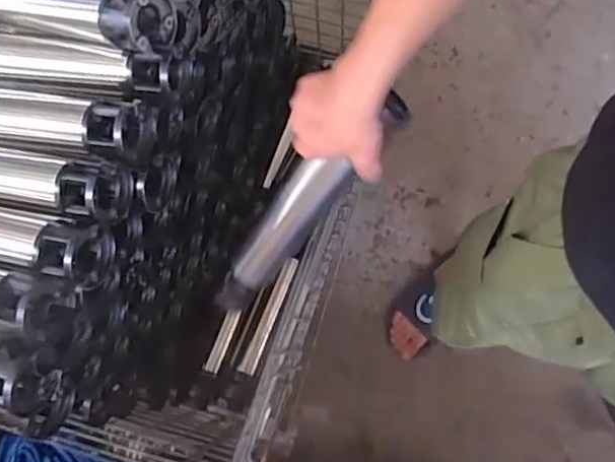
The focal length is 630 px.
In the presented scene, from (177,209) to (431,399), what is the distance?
2.737ft

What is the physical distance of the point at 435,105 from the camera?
1563 mm

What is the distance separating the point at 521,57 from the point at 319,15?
26.17 inches

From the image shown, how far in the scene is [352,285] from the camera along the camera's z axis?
4.801 feet

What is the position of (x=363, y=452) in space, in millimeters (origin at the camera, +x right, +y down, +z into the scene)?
(126, 490, 1433)

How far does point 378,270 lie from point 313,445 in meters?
0.41

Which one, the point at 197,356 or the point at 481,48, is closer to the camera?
the point at 197,356

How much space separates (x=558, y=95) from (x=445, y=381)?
2.490ft

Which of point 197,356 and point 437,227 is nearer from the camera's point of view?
point 197,356

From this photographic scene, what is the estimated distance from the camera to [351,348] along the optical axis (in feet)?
4.81

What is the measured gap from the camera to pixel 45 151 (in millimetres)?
760

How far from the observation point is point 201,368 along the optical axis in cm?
122.4

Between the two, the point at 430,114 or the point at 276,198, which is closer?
the point at 276,198

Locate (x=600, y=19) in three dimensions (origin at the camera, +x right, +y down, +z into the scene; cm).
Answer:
(77.1, -55.6, 162.9)

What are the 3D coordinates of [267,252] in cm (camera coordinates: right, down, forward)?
(-4.7, 2.4, 75.2)

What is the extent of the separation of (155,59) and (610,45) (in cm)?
135.8

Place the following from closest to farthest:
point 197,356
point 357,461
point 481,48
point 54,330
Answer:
point 54,330 → point 197,356 → point 357,461 → point 481,48

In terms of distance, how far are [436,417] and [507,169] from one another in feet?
2.01

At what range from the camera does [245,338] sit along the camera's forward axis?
4.062 feet

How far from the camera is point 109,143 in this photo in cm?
73.9

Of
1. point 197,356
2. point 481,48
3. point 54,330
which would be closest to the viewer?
point 54,330

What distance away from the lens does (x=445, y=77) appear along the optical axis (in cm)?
158.0

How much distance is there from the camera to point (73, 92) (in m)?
0.80
